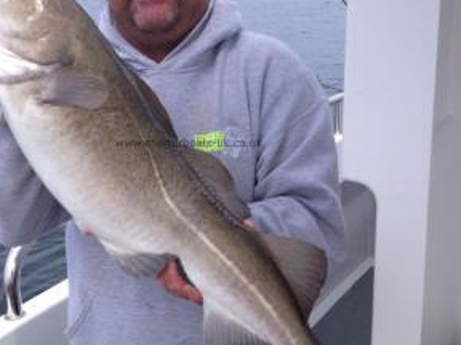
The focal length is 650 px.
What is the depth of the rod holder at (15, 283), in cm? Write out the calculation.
Edge pixels: (17, 246), (11, 320)
Physical size ≈ 28.5 cm
Size in the image = √((17 - 11)² + (320 - 246)²) = 74 px
Depth = focal length × physical size / size in the image = 650 × 28.5 / 74 = 250.3 cm
